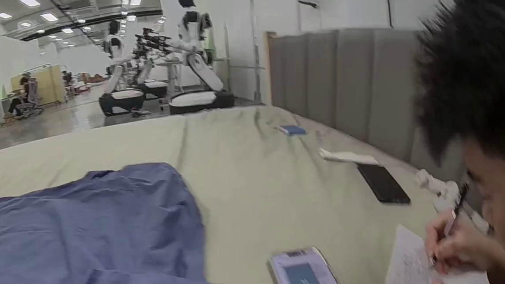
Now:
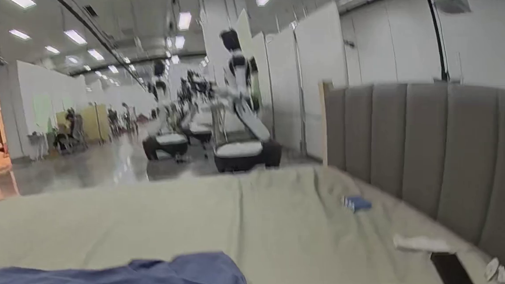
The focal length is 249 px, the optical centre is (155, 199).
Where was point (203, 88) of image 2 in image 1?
[157, 43]
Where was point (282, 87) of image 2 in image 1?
[238, 42]
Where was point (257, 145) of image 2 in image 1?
[211, 94]
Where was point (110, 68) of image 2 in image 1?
[64, 30]
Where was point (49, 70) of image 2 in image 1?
[1, 36]
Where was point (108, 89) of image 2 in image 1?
[62, 51]
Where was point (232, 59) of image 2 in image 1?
[186, 15]
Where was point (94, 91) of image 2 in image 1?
[48, 53]
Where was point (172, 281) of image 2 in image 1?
[121, 180]
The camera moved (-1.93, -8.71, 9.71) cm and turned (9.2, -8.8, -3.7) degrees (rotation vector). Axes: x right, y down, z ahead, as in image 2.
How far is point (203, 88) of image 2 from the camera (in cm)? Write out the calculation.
Same point in image 1: (157, 43)
Lens distortion: too large to triangulate
Estimated depth: about 222.6 cm
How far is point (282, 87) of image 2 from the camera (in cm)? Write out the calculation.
Same point in image 1: (238, 42)
Lens distortion: too large to triangulate
Estimated depth: about 325.0 cm
